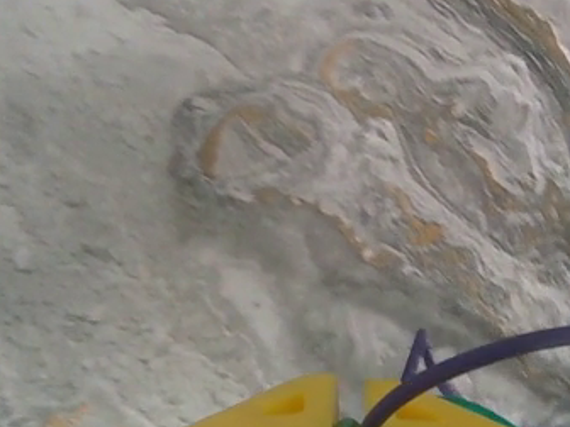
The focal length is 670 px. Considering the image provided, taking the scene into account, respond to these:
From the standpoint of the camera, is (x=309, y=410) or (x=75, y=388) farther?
(x=75, y=388)

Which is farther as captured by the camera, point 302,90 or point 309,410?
point 302,90

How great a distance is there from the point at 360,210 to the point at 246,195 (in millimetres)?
22

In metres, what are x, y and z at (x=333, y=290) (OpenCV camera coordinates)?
(0.009, 0.015, 0.128)

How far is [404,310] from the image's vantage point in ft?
0.43

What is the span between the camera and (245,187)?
0.12 m

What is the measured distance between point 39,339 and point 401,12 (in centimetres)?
8.7

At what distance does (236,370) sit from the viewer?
12.6 centimetres

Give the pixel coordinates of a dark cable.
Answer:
(552, 338)

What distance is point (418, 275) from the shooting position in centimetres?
13.1

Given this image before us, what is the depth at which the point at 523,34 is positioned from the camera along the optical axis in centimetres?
12.9

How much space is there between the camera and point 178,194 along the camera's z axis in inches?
4.67

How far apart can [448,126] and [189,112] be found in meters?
0.05

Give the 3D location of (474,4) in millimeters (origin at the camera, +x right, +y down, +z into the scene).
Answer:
(37, -41, 126)

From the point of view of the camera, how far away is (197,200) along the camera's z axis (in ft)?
0.39

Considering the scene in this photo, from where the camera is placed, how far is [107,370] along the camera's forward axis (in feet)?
0.39
